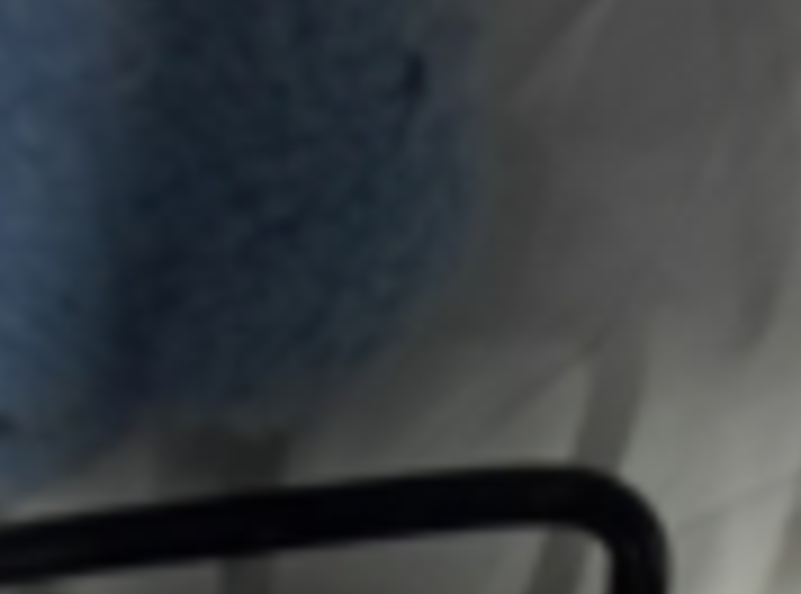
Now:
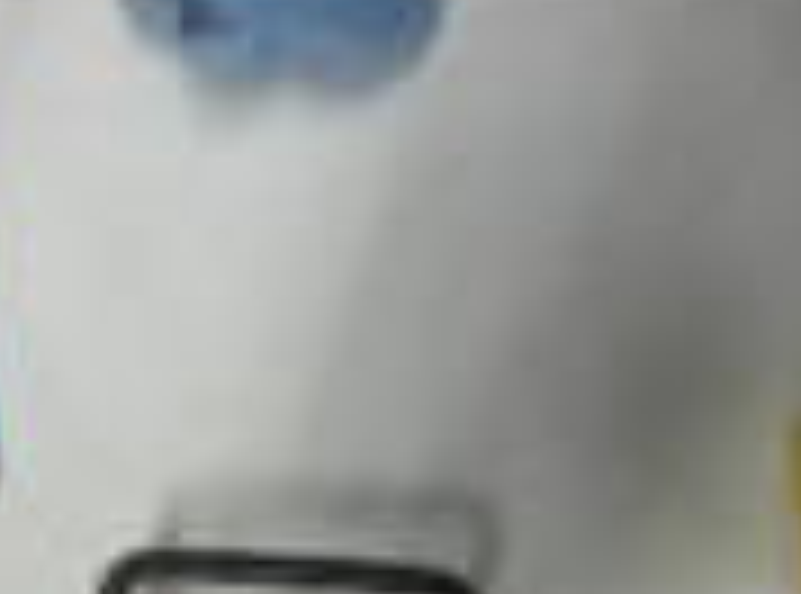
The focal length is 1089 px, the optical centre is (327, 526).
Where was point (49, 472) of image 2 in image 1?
out of view
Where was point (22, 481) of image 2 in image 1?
out of view
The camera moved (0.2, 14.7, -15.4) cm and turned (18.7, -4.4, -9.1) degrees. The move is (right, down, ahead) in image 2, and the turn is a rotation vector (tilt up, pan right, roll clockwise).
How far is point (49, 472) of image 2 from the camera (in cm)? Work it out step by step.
Match in image 1: out of view, so can't triangulate
Depth ≈ 34.1 cm
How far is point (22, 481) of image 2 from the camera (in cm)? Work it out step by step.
Match in image 1: out of view, so can't triangulate
Depth ≈ 34.3 cm
